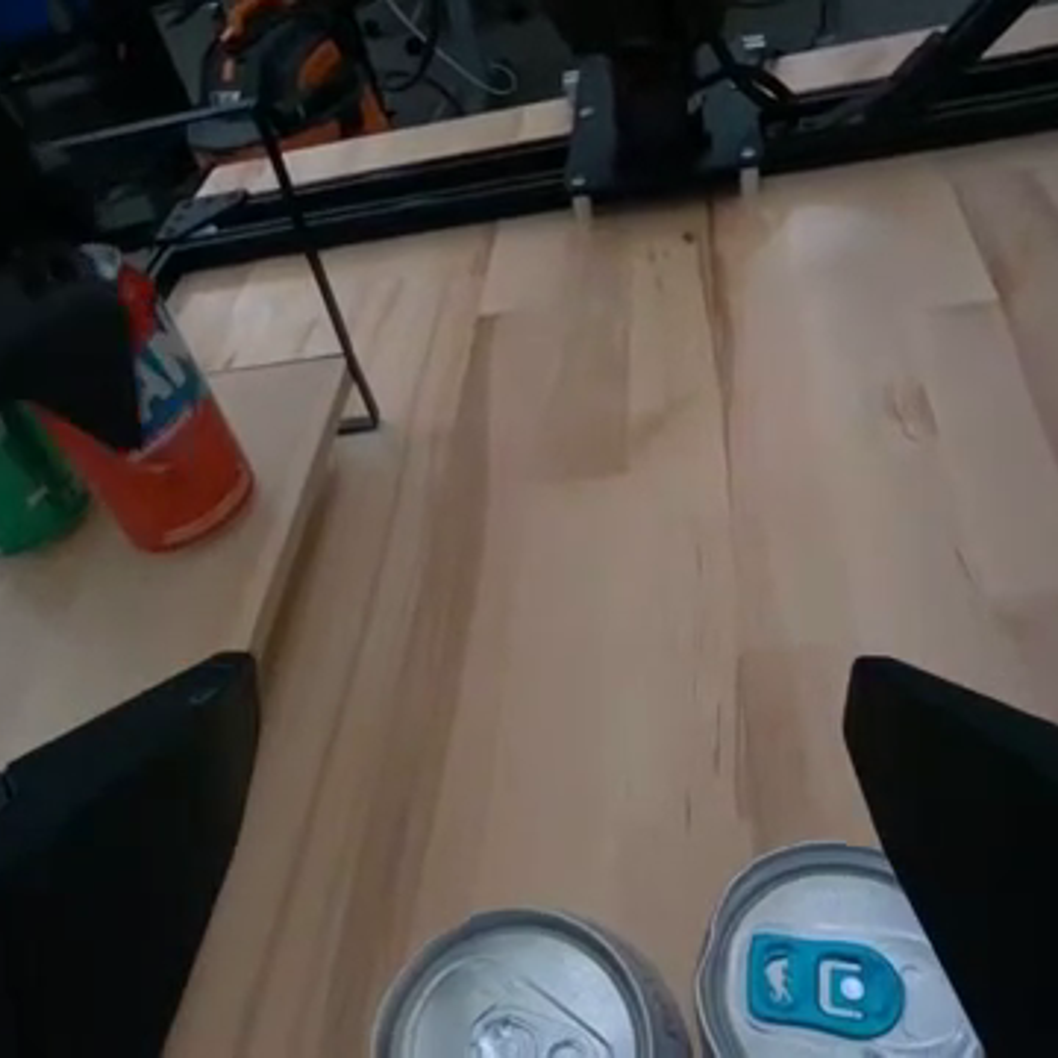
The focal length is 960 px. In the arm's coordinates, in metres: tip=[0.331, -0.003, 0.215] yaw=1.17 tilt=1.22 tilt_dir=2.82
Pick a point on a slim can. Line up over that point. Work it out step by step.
Slim can: pixel (524, 985)
Going straight down, the gripper lands: below the image
Offset right in the image ≈ -0.024 m
Offset up in the image ≈ 0.013 m
Image right, in the arm's axes = (cos(yaw), sin(yaw)) = (cos(1.17), sin(1.17)) = (0.390, 0.921)
Image up, in the arm's axes = (-sin(yaw), cos(yaw)) = (-0.921, 0.390)
Move = offset right × image right + offset up × image up = -0.024 × (0.390, 0.921) + 0.013 × (-0.921, 0.390) = (-0.021, -0.017) m
Target = tip + move = (0.331, -0.003) + (-0.021, -0.017) = (0.310, -0.020) m
Length of the move = √((-0.021)² + (-0.017)²) = 0.027 m
Lined up before the move (within 0.02 m)? 0.027 ≥ 0.02, so no
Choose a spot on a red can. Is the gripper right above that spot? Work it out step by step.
Red can: pixel (171, 486)
Going straight down, the gripper lands: below the image
Offset right in the image ≈ -0.165 m
Offset up in the image ≈ 0.235 m
Image right, in the arm's axes = (cos(yaw), sin(yaw)) = (cos(1.17), sin(1.17)) = (0.390, 0.921)
Image up, in the arm's axes = (-sin(yaw), cos(yaw)) = (-0.921, 0.390)
Move = offset right × image right + offset up × image up = -0.165 × (0.390, 0.921) + 0.235 × (-0.921, 0.390) = (-0.281, -0.060) m
Target = tip + move = (0.331, -0.003) + (-0.281, -0.060) = (0.050, -0.063) m
Length of the move = √((-0.281)² + (-0.060)²) = 0.287 m
Lined up (within 0.02 m)? 0.287 ≥ 0.02, so no
